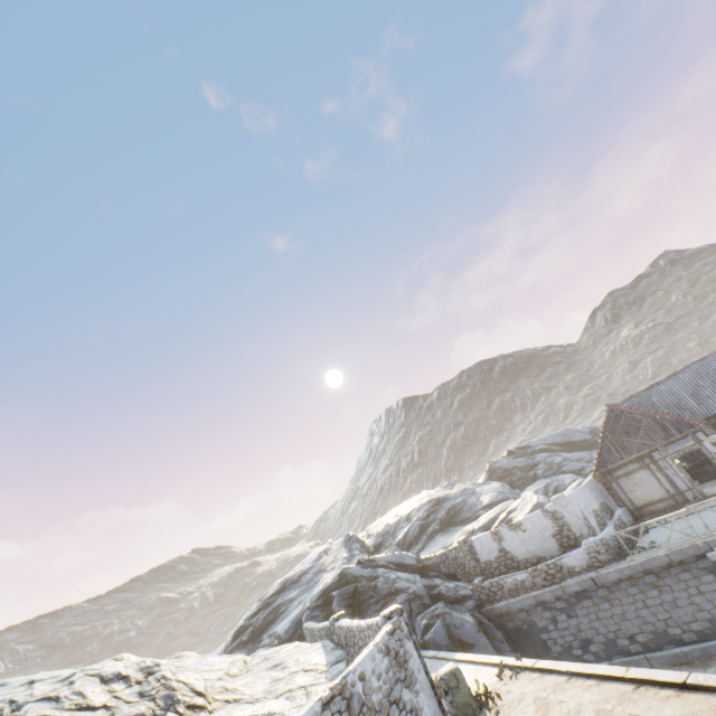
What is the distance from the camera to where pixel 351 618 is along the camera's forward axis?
63.2 ft

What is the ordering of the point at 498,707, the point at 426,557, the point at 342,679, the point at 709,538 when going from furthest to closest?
the point at 426,557, the point at 709,538, the point at 498,707, the point at 342,679

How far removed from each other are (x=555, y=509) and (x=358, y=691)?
1392cm

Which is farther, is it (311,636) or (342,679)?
(311,636)

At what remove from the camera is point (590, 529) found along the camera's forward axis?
57.8ft

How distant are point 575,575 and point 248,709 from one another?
14540 mm

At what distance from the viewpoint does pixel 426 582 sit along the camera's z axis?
20.2 m

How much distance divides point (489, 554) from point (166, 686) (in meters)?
15.9

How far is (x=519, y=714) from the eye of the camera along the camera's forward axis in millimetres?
9328

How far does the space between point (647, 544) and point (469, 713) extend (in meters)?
11.8

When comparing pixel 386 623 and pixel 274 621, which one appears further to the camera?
pixel 274 621

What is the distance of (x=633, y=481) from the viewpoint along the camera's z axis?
20.0 m

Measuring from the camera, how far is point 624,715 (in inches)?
301

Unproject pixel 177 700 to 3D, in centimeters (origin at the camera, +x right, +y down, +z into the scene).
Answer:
(-589, 1118, 1167)

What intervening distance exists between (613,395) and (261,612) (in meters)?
78.6

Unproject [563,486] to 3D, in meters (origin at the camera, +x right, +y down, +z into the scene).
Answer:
(17.54, 10.95, 30.59)

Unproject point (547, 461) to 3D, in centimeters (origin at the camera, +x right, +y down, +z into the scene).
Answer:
(1975, 1078, 3728)

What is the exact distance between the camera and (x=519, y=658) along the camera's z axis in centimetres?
1159

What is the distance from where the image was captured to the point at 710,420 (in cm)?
2212

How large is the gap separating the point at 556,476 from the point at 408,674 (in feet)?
93.8

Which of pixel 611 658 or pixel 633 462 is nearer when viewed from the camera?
pixel 611 658

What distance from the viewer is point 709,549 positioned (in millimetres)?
13672

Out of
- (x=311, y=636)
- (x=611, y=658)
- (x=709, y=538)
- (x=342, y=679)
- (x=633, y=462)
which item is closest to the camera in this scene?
(x=342, y=679)
